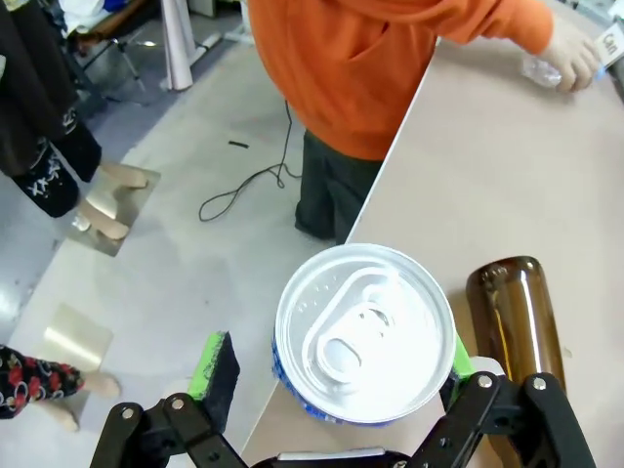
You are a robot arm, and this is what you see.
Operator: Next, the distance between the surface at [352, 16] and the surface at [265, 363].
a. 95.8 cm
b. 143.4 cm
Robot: a. 95.8 cm
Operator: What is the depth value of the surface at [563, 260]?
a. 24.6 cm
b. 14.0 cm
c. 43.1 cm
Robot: a. 24.6 cm
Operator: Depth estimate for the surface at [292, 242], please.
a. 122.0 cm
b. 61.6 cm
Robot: a. 122.0 cm
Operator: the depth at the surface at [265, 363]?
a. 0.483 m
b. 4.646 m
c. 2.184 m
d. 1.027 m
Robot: d. 1.027 m
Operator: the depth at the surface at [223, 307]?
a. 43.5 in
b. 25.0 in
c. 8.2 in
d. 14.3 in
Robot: a. 43.5 in
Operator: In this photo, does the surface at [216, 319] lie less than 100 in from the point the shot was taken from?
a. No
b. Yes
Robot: b. Yes
